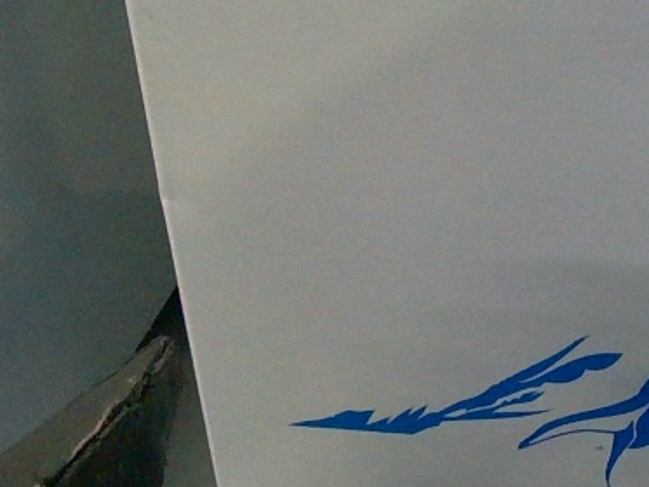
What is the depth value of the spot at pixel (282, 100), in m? 0.189 m
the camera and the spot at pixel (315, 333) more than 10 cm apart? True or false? true
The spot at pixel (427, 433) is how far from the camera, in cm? 24.7 cm
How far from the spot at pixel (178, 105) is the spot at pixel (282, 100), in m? 0.029 m
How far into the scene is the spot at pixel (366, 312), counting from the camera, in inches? 8.9 in
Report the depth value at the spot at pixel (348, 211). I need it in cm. 20.5 cm
